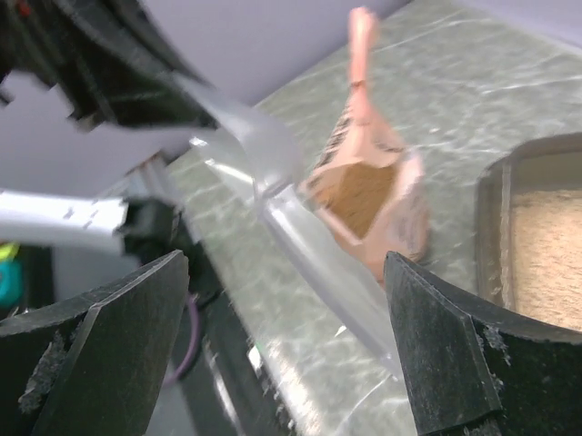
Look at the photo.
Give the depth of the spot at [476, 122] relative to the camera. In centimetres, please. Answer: The z-distance from the camera to the spot at [476, 122] is 58.6 cm.
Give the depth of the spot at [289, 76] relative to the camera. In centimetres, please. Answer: The z-distance from the camera to the spot at [289, 76] is 82.9 cm.
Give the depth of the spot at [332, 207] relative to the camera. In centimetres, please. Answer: The z-distance from the camera to the spot at [332, 207] is 35.5 cm.
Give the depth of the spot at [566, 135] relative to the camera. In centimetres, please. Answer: The z-distance from the camera to the spot at [566, 135] is 40.1 cm.
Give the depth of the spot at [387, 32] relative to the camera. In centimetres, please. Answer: The z-distance from the camera to the spot at [387, 32] is 77.9 cm.
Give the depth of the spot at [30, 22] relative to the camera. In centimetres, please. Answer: The z-distance from the camera to the spot at [30, 22] is 20.5 cm.
